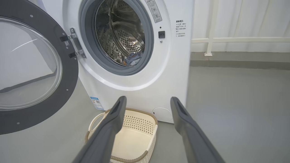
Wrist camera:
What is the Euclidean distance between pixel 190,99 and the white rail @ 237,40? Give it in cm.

78.9

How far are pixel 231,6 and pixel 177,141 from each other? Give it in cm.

111.9

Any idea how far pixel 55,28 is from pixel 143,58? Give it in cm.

34.6

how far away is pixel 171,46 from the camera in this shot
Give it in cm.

36.8

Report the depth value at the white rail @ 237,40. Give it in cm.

98.2

